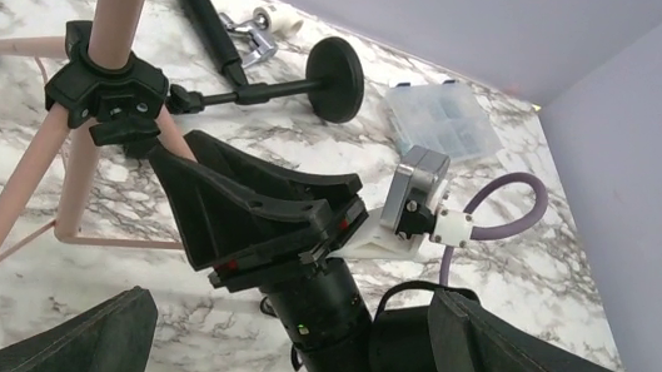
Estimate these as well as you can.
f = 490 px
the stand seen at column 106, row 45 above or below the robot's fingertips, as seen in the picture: Above.
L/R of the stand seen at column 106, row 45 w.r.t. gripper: Left.
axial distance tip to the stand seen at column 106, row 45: 0.155 metres.
